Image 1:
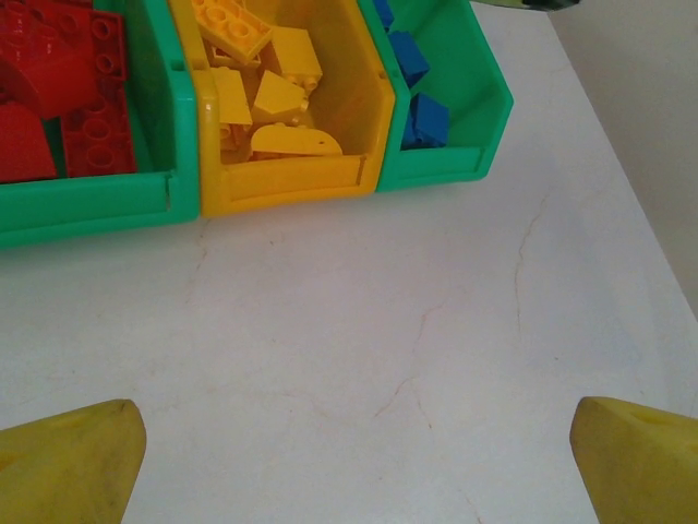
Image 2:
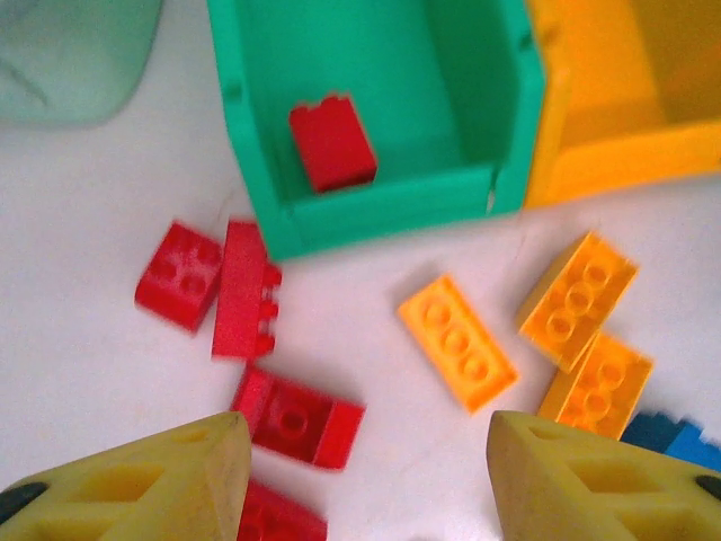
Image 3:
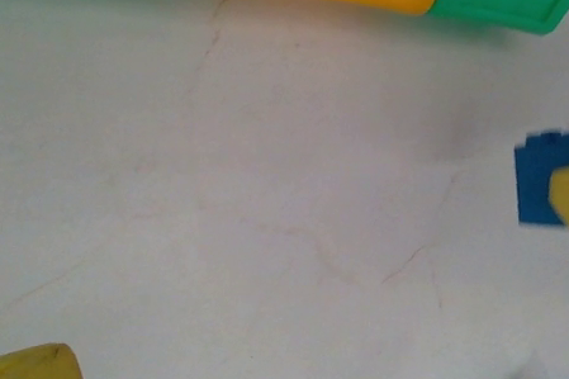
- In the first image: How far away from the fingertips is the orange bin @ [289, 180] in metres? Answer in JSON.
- {"answer_m": 0.183}
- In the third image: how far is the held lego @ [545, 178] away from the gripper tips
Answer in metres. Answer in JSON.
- {"answer_m": 0.170}
